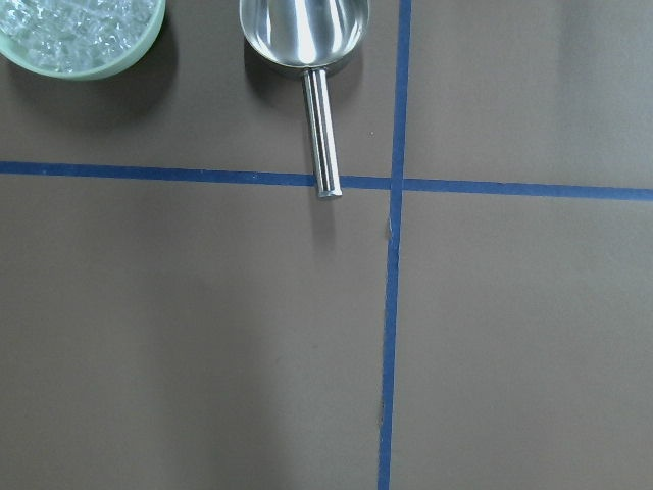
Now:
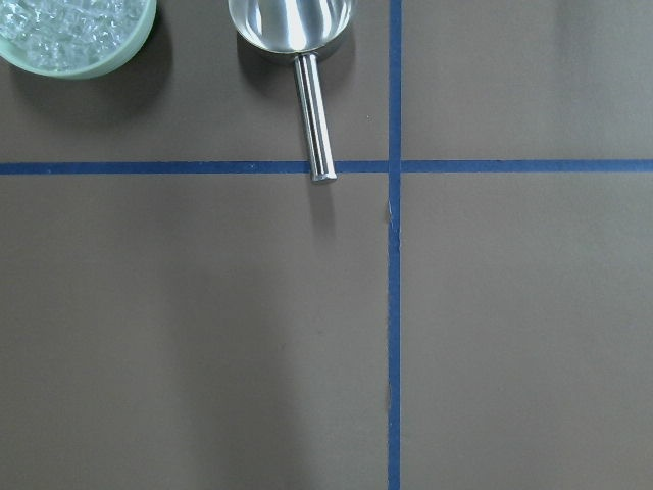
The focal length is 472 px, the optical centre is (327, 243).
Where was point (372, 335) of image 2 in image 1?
[368, 351]
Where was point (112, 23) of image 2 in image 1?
[118, 25]
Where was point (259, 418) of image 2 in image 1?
[251, 430]
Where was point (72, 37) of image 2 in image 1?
[75, 36]
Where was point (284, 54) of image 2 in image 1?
[294, 68]
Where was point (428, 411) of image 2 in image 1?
[419, 428]
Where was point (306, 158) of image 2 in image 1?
[310, 172]
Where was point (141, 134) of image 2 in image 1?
[142, 138]
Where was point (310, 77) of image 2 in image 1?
[319, 92]
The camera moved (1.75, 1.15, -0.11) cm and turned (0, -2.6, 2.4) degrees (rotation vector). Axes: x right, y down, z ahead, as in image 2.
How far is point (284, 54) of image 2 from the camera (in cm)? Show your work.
Match in image 1: (294, 68)
Lens distortion: small
With the camera's turn undone = (294, 68) rotated by (0, 2.6, -2.4) degrees = (308, 70)
Shift in x = 308 - 284 = 24 px
Pixels from centre = 308 - 327 = -19 px
Depth = (focal length * move right - pixels from centre * move ahead) / shift = (472 * 1.75 - (-19) * (-0.11)) / 24 = (826 - 2.09) / 24 = 823.91 / 24 = 34.3 cm
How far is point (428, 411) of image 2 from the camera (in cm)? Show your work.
Match in image 1: (419, 428)
Lens distortion: small
With the camera's turn undone = (419, 428) rotated by (0, 2.6, -2.4) degrees = (449, 425)
Shift in x = 449 - 428 = 21 px
Pixels from centre = 449 - 327 = 122 px
Depth = (focal length * move right - pixels from centre * move ahead) / shift = (472 * 1.75 - 122 * (-0.11)) / 21 = (826 - (-13.42)) / 21 = 839.42 / 21 = 40.0 cm
